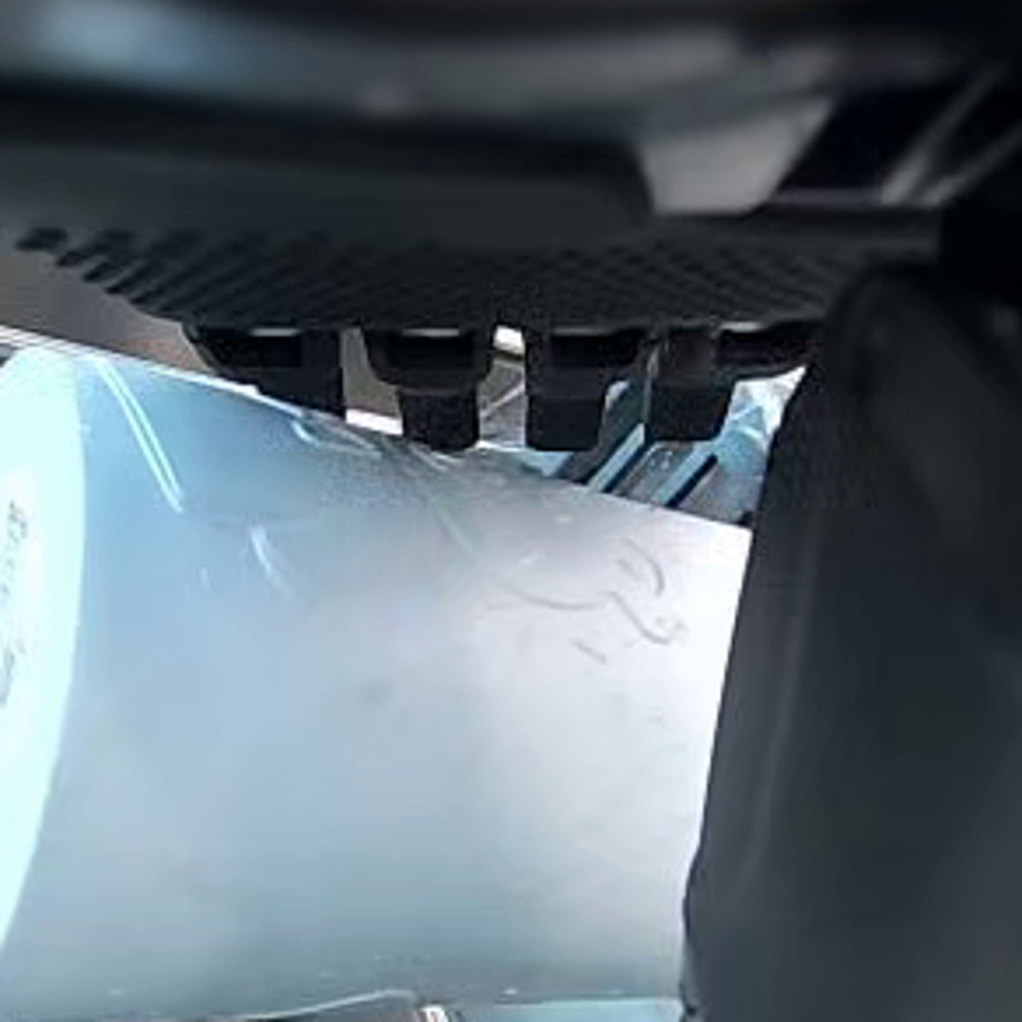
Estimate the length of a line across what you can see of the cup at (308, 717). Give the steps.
True size ≈ 5.4 cm
Opposite edges: (260, 1017), (356, 430)
Size in the image = √((356 - 260)² + (1017 - 430)²) = 595 px
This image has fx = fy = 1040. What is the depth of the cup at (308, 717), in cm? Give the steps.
Depth = focal length × true size / size in the image = 1040 × 5.4 / 595 = 9.4 cm
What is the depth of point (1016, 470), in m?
0.046
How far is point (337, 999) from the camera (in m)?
0.095
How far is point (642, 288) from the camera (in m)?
0.067
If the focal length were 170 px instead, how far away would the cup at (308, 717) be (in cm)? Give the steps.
Depth = focal length × true size / size in the image = 170 × 5.4 / 595 = 1.5 cm
